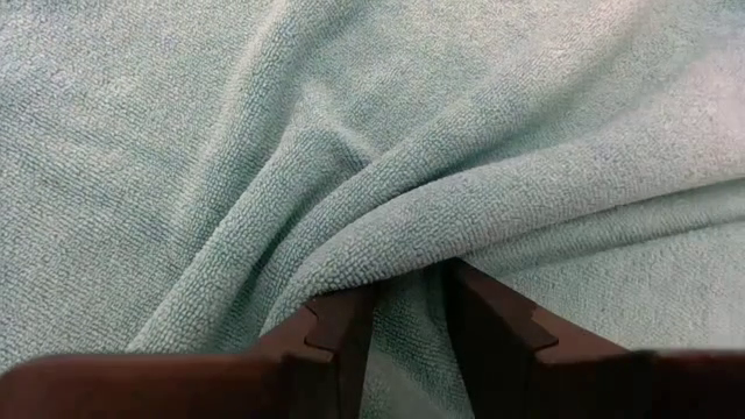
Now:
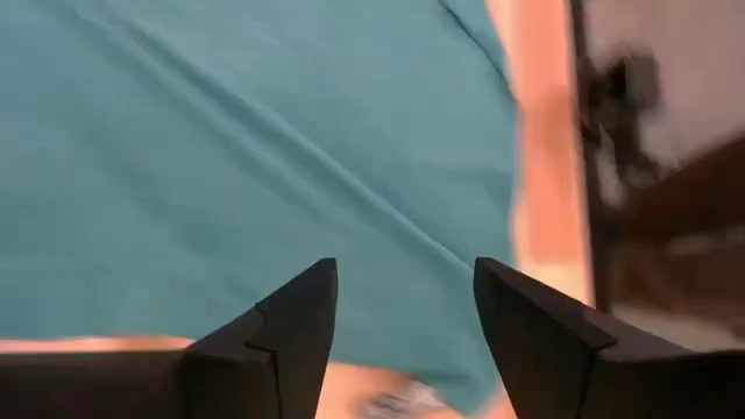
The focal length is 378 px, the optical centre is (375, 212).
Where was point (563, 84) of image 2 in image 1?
out of view
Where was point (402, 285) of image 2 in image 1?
out of view
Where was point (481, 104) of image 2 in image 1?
out of view
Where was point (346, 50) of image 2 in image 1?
out of view
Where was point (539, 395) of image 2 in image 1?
on the gripper
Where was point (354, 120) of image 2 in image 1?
out of view
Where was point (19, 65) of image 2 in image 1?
out of view
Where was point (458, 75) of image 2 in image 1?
out of view
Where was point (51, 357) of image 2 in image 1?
on the gripper
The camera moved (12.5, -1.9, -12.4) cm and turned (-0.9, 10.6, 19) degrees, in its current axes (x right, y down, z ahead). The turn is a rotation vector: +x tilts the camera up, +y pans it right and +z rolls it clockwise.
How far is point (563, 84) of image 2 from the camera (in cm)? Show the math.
In image 1: out of view, so can't triangulate
Depth by eye ≈ 29.0 cm
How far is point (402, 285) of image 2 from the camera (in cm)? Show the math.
In image 1: out of view, so can't triangulate
Depth by eye ≈ 24.3 cm
